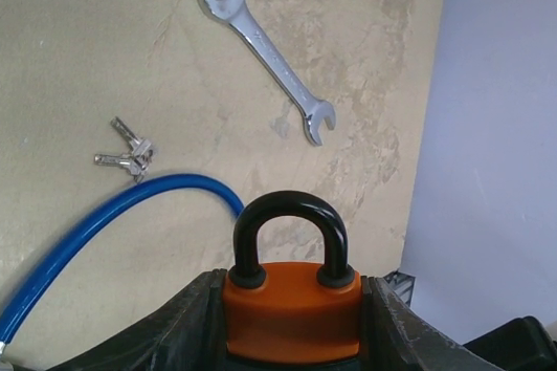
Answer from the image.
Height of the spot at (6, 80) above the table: 0.0 cm
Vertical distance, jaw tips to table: 21.3 cm
